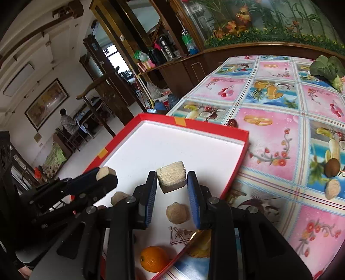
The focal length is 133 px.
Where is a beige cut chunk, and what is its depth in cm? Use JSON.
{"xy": [171, 176], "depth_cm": 11.4}
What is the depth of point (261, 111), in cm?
20.0
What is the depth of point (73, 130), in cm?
299.2
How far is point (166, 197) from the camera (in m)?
0.165
